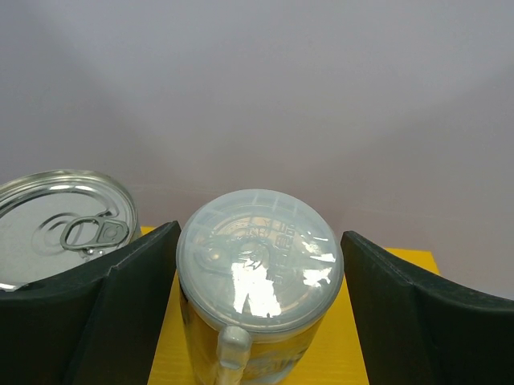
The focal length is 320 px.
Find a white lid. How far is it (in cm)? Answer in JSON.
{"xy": [259, 257], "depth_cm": 11.8}
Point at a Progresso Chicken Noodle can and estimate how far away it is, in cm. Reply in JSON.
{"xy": [65, 218], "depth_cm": 16.2}
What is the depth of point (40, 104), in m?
0.392
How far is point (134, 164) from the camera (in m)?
0.455
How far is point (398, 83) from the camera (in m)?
0.362
